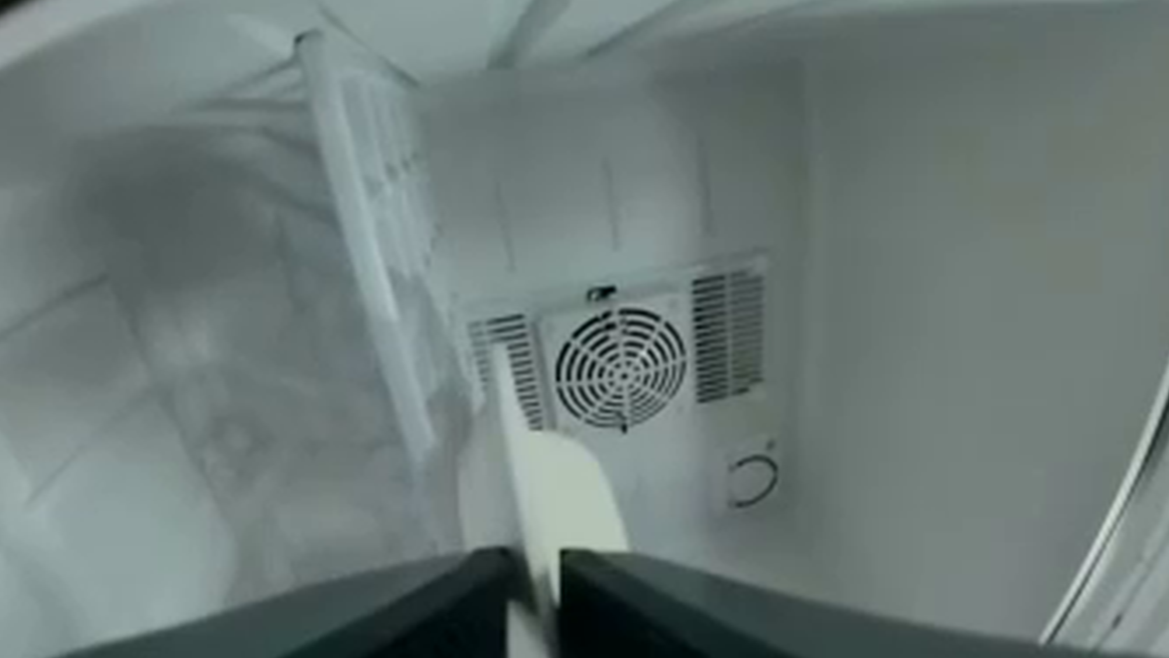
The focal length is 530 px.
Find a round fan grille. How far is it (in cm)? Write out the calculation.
Position in the image: (624, 365)
Edge pixels: (562, 397), (681, 338)
Size in pixels = √((681 - 562)² + (397 - 338)²) = 133 px
True size ≈ 7.9 cm
Depth = focal length × true size / size in pixels = 530 × 7.9 / 133 = 31.5 cm
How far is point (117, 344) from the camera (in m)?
0.213
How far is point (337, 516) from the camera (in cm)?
32.8
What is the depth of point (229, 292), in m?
0.270
